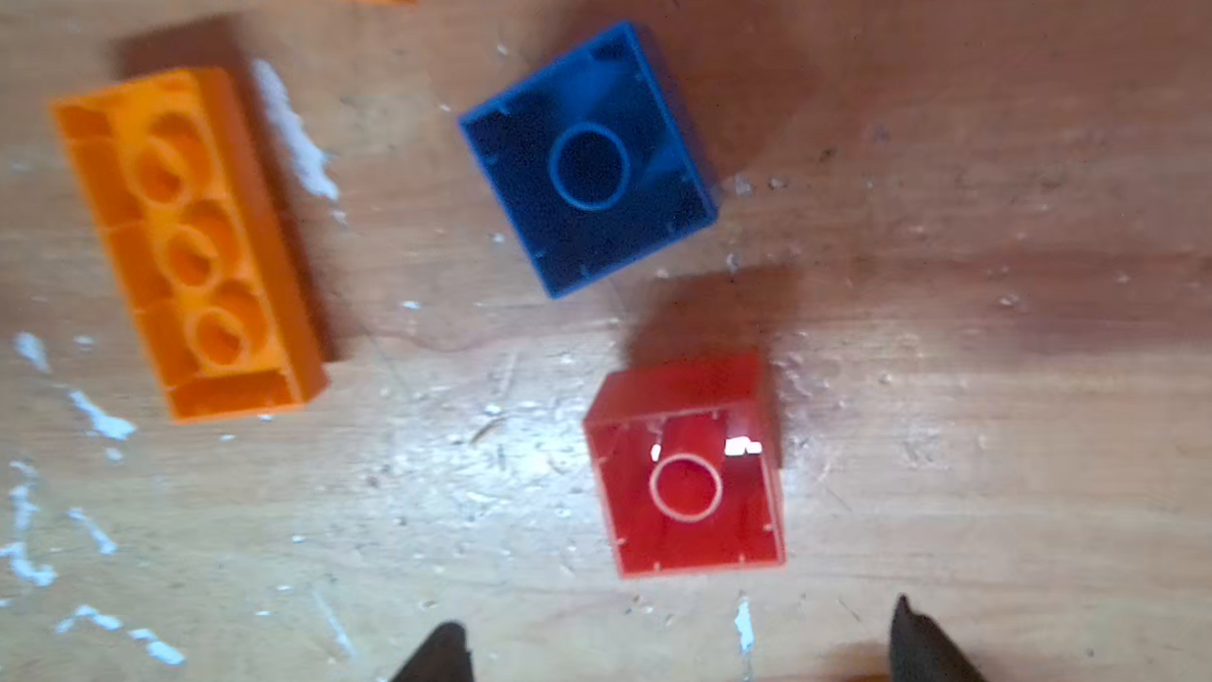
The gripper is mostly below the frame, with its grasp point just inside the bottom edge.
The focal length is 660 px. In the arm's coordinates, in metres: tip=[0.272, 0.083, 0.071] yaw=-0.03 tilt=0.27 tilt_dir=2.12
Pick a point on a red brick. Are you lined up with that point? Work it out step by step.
Red brick: pixel (685, 462)
Spot straight below the gripper: (711, 526)
Offset right in the picture ≈ -0.005 m
Offset up in the picture ≈ 0.010 m
Picture right, in the arm's axes = (cos(yaw), sin(yaw)) = (cos(-0.03), sin(-0.03)) = (1.000, -0.030)
Picture up, in the arm's axes = (-sin(yaw), cos(yaw)) = (0.030, 1.000)
Move = offset right × picture right + offset up × picture up = -0.005 × (1.000, -0.030) + 0.010 × (0.030, 1.000) = (-0.005, 0.010) m
Target = tip + move = (0.272, 0.083) + (-0.005, 0.010) = (0.267, 0.093) m
Length of the move = √((-0.005)² + 0.010²) = 0.011 m
Lined up (within 0.02 m)? 0.011 < 0.02, so yes
